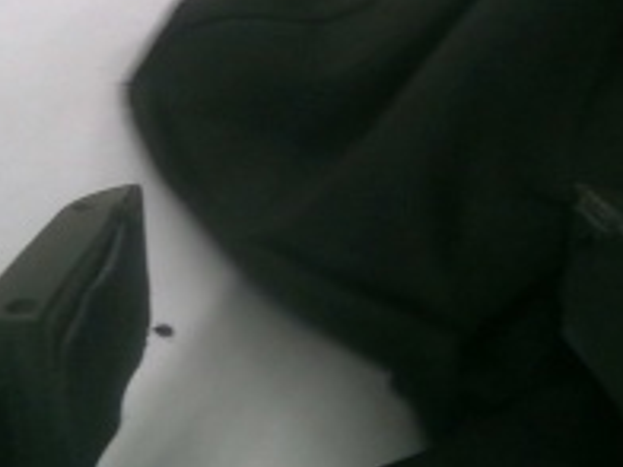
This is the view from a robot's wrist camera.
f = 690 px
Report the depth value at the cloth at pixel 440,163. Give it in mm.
Around 120mm.
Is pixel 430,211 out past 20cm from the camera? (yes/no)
No.
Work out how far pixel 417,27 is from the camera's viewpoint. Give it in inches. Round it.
Around 6in.
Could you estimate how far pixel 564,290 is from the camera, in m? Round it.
Around 0.10m.
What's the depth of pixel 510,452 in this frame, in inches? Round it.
Around 4in.
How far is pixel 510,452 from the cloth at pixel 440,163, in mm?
Around 48mm.
